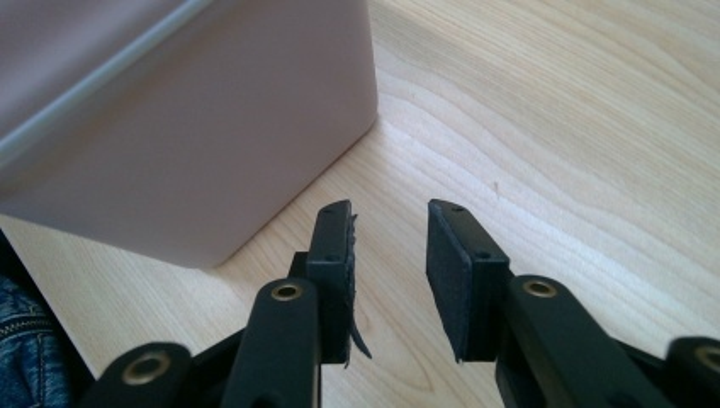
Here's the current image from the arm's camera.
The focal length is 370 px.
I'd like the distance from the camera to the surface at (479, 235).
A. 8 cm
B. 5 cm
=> A. 8 cm
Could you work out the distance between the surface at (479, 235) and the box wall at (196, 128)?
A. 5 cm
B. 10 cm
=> B. 10 cm
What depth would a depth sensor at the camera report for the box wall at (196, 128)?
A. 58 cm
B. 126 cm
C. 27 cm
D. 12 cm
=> D. 12 cm
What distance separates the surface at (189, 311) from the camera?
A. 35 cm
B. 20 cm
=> B. 20 cm
